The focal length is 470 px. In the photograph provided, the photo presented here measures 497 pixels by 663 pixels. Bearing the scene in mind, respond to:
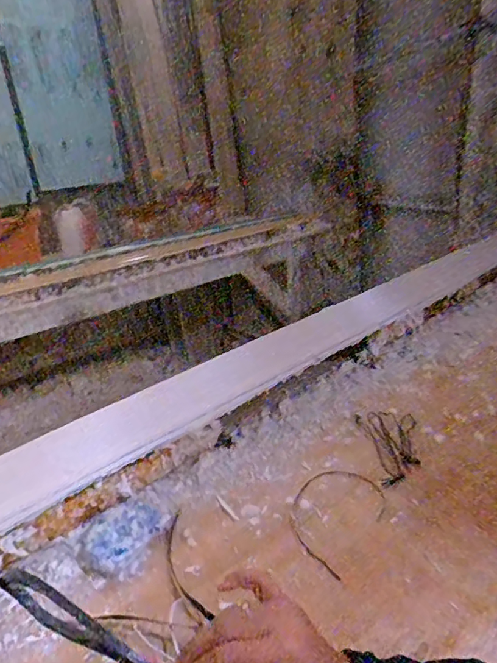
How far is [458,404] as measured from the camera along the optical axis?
72.8 cm

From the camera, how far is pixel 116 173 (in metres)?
2.26

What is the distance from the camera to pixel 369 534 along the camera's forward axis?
20.69 inches

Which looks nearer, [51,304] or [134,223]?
[51,304]

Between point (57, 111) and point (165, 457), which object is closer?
point (165, 457)

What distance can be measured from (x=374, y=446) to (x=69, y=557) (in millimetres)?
401

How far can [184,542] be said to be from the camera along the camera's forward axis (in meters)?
0.52

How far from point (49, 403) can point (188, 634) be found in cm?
200.8

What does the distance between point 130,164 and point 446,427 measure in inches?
79.48

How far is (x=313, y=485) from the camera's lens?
591 mm

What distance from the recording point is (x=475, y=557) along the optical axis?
1.589 ft

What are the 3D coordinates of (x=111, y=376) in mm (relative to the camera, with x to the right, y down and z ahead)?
(-668, 221, 2293)

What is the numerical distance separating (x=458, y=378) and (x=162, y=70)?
1.97 m

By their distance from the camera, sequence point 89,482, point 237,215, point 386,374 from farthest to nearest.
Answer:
point 237,215
point 386,374
point 89,482

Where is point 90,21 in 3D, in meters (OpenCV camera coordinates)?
(-0.662, -1.297, 1.974)

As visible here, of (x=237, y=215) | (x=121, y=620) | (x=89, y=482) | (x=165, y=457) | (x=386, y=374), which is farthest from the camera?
(x=237, y=215)

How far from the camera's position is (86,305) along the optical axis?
1443mm

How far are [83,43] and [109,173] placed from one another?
0.53 metres

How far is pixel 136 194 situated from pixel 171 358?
79.3 centimetres

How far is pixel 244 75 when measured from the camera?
2038 millimetres

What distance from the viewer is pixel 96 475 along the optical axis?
1.790 ft

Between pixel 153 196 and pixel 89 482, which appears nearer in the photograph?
pixel 89 482

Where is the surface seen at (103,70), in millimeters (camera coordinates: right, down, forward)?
(-645, -1158, 2091)
